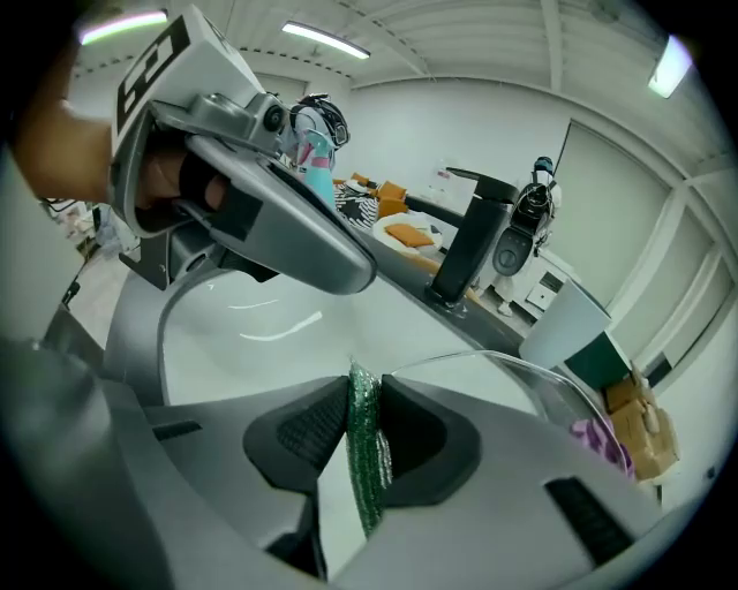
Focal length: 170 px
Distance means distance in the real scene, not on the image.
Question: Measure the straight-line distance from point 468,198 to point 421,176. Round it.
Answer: Around 92 cm

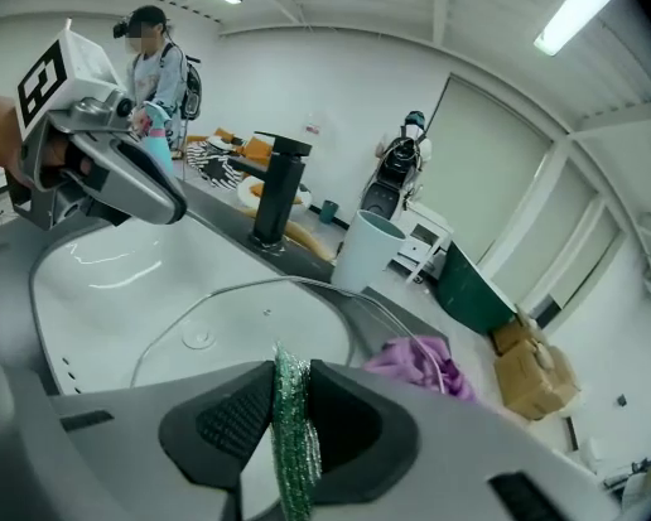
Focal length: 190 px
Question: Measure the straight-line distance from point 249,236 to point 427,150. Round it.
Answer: Around 194 cm

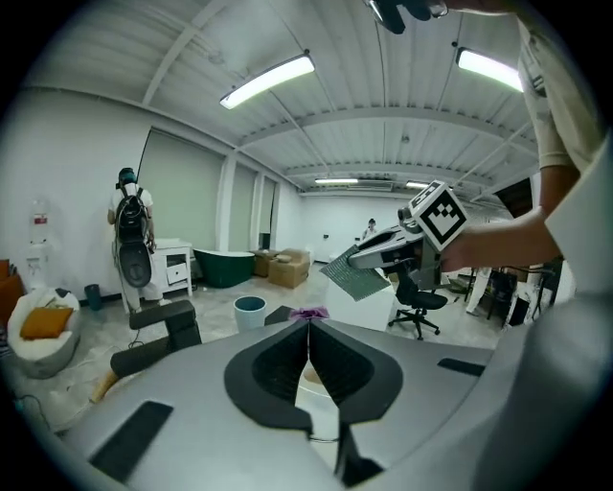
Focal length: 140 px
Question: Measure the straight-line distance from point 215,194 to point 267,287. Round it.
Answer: Around 222 cm

